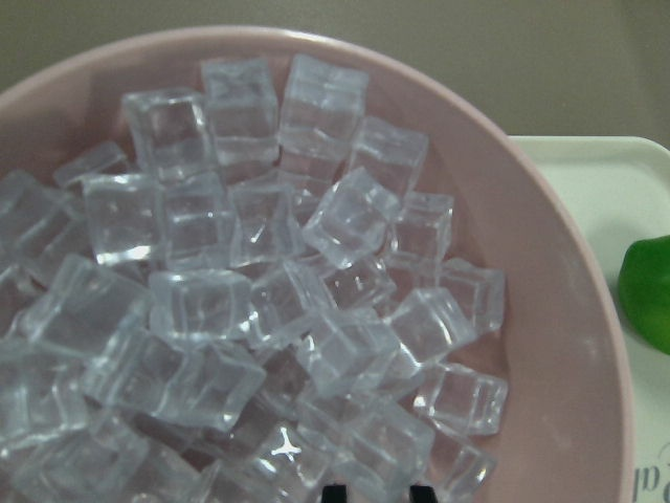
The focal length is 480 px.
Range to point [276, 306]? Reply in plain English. In camera coordinates, point [276, 306] has a depth of 15.3 centimetres.
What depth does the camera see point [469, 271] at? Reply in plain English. From where the picture was taken, point [469, 271] is about 16.6 centimetres away.
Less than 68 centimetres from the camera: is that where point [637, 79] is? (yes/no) yes
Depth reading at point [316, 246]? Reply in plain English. The camera is separated from point [316, 246] by 15.6 centimetres.
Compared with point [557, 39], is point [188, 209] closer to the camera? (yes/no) yes
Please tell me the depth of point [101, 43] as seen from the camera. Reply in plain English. Judging by eye, point [101, 43] is 23.9 centimetres from the camera.
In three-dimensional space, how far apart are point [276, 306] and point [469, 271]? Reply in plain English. The Euclidean distance from point [276, 306] to point [469, 271] measures 6.6 centimetres.
